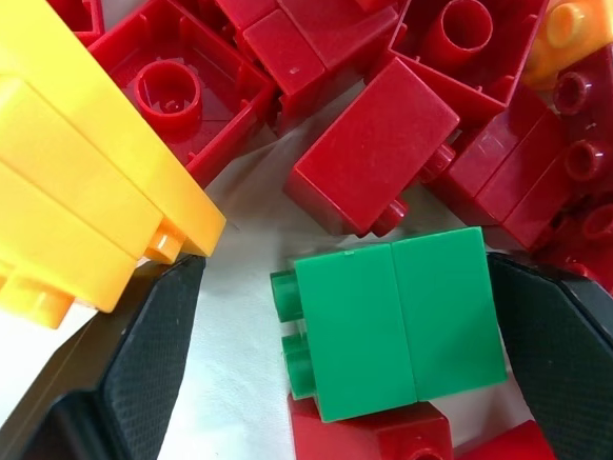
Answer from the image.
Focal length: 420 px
Work out which of the surface at (202, 385) and the surface at (414, 135) is closer to the camera.
the surface at (414, 135)

What's the distance to the surface at (45, 324) from the camera position? No need to be exact.
~62 mm

Tell me how far into the scene the surface at (478, 364) sits, measured from the camera. No need to be exact.
~82 mm

What's the straight distance from the surface at (458, 147) over to the surface at (202, 385)? No need to be exact.
~87 mm

